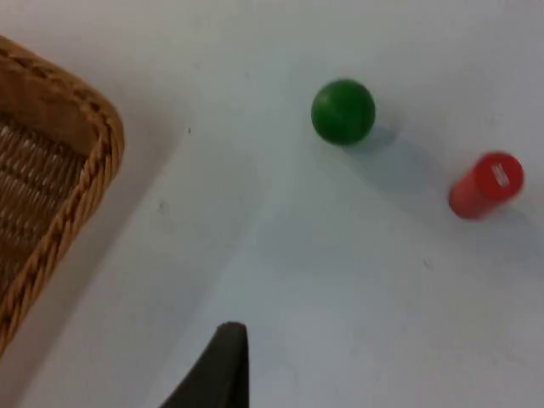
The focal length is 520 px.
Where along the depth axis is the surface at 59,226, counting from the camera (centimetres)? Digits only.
29.3

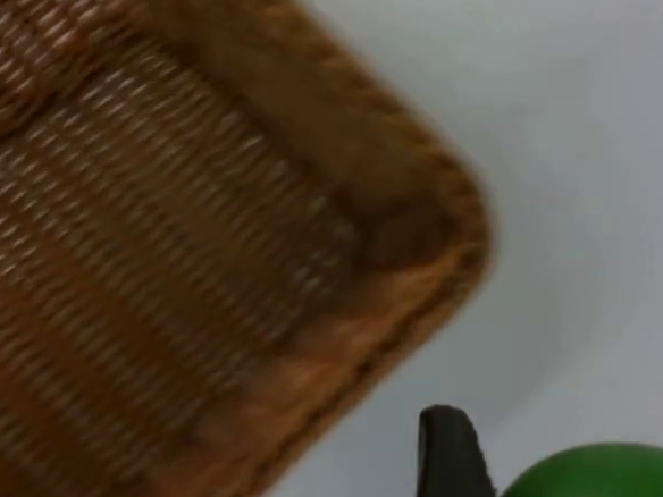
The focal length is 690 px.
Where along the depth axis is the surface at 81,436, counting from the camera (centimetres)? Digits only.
30.9

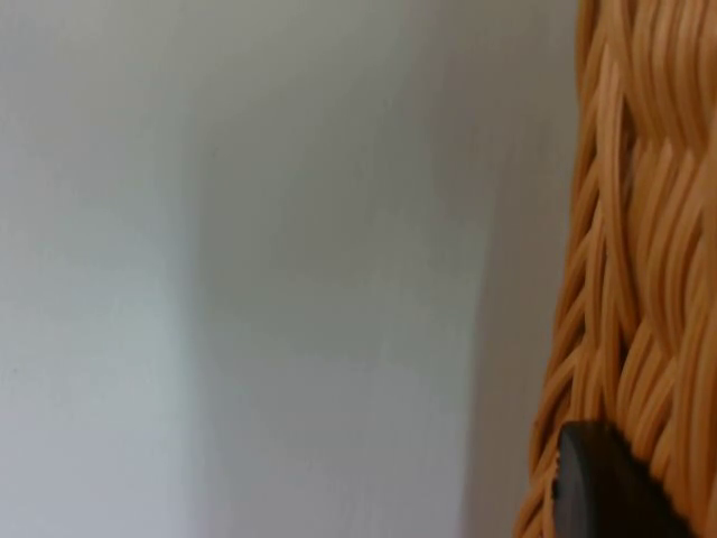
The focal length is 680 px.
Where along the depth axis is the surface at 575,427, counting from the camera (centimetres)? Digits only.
12.7

